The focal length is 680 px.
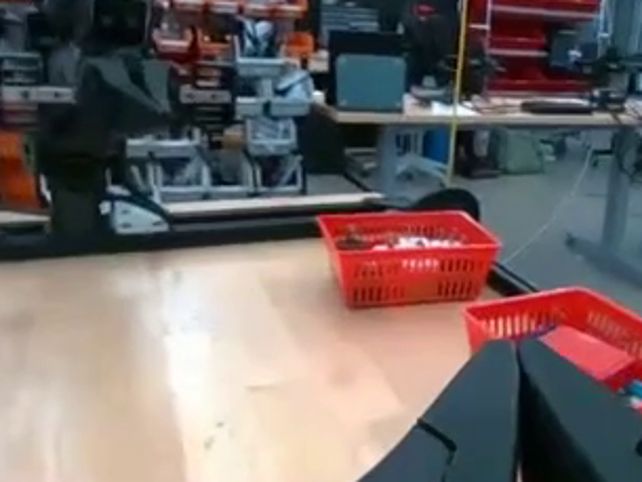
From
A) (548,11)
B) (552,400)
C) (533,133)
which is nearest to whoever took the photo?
(552,400)

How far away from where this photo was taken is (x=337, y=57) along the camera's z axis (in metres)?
2.31

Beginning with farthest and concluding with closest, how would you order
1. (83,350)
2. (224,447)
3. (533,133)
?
1. (533,133)
2. (83,350)
3. (224,447)

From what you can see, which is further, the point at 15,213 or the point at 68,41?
the point at 15,213

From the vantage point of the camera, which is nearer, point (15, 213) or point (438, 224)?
point (438, 224)

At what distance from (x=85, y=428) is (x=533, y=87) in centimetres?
298.4

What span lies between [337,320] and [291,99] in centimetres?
175.4

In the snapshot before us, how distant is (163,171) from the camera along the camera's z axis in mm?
2465

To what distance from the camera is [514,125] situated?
7.765ft

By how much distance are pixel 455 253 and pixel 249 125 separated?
5.911 ft

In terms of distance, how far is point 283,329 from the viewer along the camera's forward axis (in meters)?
0.57

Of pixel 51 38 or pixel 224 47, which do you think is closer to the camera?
pixel 51 38

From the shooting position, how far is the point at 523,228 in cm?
331.2

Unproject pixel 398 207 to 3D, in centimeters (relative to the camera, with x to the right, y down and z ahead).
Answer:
(9.8, -4.1, 84.1)

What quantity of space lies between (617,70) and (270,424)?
2950 millimetres

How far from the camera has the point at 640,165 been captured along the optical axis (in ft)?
10.78

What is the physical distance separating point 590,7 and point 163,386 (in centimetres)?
351.8

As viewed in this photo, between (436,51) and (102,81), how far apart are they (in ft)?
8.82

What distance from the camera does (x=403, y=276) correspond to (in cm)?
59.9

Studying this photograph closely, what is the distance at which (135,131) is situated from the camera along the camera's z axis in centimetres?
53.5

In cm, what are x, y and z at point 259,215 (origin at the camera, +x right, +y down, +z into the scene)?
(-6.6, -2.9, 82.0)

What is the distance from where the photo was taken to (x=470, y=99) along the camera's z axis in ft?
8.66

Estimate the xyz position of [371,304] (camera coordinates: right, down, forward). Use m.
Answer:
(0.046, 0.055, 0.605)
